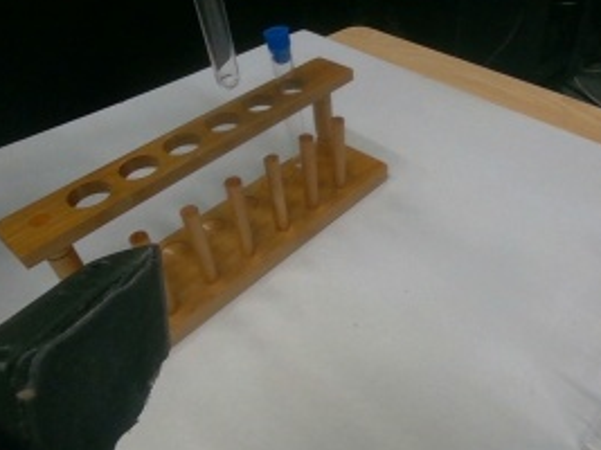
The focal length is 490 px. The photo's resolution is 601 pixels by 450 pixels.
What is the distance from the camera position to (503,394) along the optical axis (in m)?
0.24

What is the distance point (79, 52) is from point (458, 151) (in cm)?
73.5

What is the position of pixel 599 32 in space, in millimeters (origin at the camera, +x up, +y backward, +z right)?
(695, -1656, 1076)

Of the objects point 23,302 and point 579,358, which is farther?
point 23,302

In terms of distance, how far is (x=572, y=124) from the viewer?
1.498ft

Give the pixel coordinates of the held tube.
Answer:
(214,25)

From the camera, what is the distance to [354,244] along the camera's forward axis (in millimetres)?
341

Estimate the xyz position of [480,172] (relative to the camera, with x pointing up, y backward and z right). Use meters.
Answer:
(0.043, -0.385, 0.147)

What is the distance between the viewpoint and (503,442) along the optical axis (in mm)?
227

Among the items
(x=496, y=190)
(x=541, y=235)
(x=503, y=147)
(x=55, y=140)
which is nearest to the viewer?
(x=541, y=235)

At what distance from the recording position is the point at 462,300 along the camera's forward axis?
0.965 feet

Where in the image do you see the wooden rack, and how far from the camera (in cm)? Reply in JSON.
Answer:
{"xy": [201, 244], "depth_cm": 28.4}

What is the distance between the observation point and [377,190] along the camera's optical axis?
1.258 feet

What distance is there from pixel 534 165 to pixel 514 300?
0.485 feet

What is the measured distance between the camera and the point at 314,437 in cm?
24.3

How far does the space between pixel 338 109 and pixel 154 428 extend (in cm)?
33.3

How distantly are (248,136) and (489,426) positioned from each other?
214 millimetres

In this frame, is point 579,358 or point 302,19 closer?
point 579,358

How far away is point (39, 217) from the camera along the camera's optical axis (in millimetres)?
259
